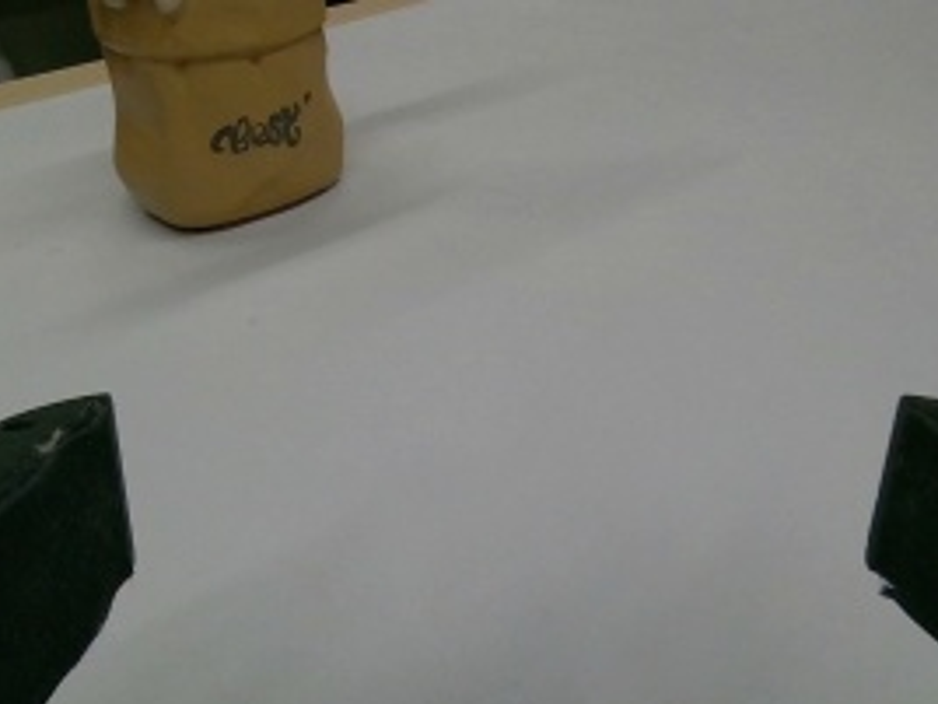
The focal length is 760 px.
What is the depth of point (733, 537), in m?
0.174
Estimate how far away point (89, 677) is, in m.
0.151
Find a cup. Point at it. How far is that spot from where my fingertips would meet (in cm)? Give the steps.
Where the fingertips would meet: at (512, 471), depth ≈ 11.4 cm
Cup: at (222, 120), depth ≈ 24.9 cm
Forward = object depth − fingertip depth = 24.9 − 11.4 = 13.5 cm
Right of the fingertips ≈ -8.4 cm
Down from the fingertips ≈ -10.6 cm
Distance = √(forward² + right² + down²) = √(13.5² + (-8.4)² + (-10.6)²) = 19.1 cm
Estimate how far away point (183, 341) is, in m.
0.228
